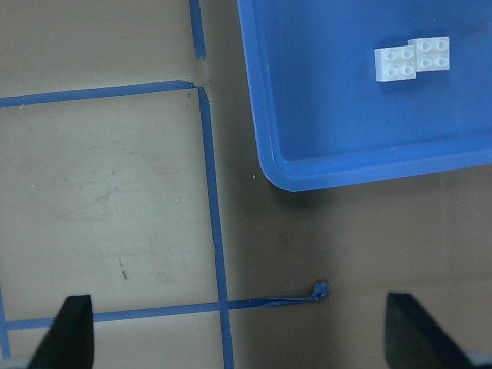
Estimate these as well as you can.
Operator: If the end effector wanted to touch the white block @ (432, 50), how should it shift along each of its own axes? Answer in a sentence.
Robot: I'd say 0.205 m to the right, 0.097 m up and 0.316 m forward.
